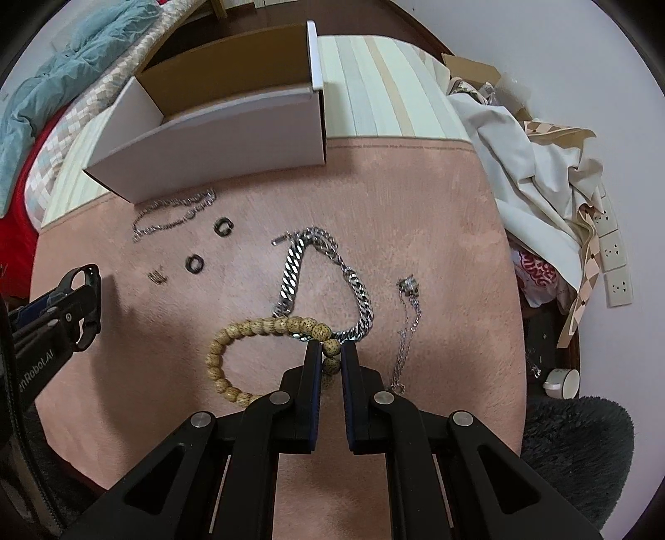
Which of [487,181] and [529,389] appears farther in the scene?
[529,389]

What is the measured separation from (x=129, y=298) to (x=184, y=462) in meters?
0.174

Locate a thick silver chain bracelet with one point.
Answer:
(324,274)

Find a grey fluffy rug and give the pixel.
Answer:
[582, 449]

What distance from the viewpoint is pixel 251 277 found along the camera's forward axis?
0.161m

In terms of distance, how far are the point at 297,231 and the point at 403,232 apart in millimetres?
70

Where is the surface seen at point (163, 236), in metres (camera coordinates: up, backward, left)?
(0.036, -0.170, 0.133)

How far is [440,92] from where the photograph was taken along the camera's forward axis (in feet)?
0.635

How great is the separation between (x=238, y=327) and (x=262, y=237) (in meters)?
0.062

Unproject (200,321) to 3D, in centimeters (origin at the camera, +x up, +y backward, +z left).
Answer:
(-2.7, -15.6, 8.8)

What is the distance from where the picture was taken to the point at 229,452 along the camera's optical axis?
61mm

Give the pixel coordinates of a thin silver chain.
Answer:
(410, 316)

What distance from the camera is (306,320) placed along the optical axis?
0.485 feet

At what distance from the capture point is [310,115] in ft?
0.405

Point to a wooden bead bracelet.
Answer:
[233,337]

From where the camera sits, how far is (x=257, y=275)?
16.1 centimetres

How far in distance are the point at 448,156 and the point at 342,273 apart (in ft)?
0.435

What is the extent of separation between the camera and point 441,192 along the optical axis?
0.169 meters

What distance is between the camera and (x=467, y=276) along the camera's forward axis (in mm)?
157

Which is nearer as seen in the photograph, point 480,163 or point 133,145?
point 133,145

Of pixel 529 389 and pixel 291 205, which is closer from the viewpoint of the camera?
pixel 291 205
